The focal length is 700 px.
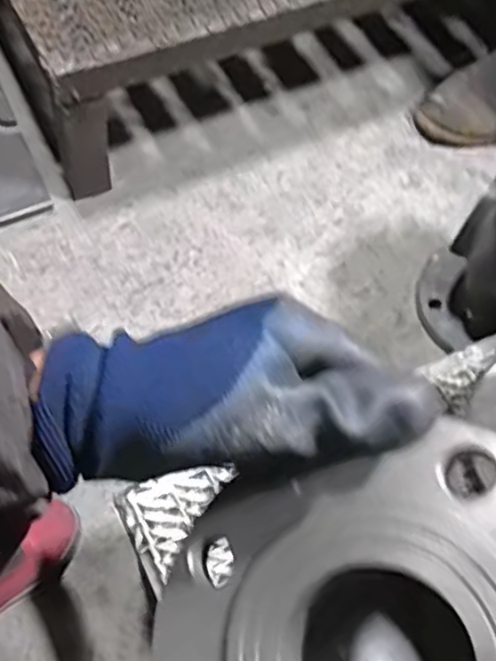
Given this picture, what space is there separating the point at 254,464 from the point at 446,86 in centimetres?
82.6

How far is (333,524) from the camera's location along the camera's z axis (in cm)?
25.1

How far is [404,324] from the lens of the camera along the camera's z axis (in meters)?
0.84

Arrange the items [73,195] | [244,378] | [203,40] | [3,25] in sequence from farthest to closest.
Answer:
[3,25], [73,195], [203,40], [244,378]

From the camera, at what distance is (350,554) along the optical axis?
245mm

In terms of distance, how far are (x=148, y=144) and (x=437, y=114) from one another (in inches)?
15.05

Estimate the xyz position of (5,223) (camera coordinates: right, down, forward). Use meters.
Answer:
(-0.310, -0.135, 0.877)

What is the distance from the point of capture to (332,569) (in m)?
0.24

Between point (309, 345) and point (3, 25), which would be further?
point (3, 25)

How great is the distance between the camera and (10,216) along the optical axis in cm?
87.8

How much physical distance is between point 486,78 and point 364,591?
30.50 inches

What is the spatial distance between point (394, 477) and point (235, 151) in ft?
2.48

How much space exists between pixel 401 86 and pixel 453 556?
0.91 m

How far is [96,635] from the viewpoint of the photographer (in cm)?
65.6

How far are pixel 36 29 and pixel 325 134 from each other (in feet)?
1.33

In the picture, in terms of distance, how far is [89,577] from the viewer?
0.68 meters

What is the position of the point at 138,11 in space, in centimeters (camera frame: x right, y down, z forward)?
(-12.2, -34.4, 77.8)

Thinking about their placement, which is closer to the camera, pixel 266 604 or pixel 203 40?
pixel 266 604

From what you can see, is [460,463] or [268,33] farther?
[268,33]

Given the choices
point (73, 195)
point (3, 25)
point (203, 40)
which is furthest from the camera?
point (3, 25)

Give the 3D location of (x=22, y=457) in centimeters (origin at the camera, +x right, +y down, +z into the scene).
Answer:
(-7.1, 4.1, 21.2)

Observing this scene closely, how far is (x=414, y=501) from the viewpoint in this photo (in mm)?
244

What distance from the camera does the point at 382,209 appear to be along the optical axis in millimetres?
923
